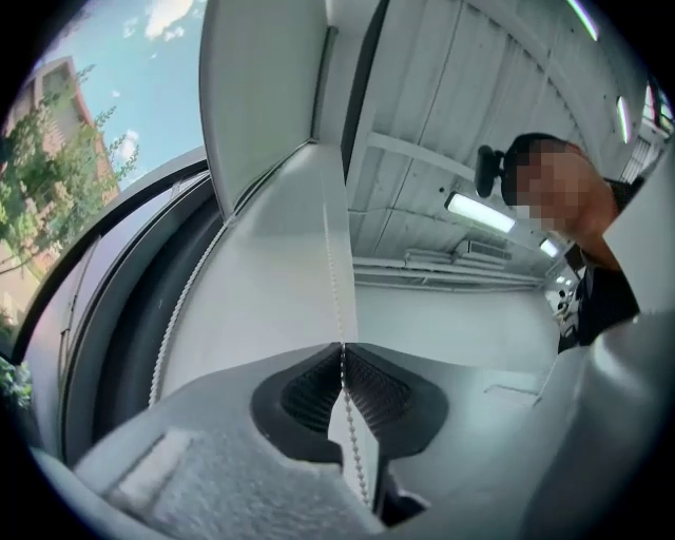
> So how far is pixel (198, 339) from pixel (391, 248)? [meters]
About 2.120 m, straight-line.
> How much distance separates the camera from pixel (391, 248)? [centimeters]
203.6 cm, roughly.
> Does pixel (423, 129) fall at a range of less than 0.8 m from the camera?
No
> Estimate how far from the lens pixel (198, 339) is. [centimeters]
About 14.2 cm.
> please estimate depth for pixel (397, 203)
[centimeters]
About 154.5 cm from the camera.
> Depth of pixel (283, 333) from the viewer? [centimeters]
I'd say 16.8 cm.
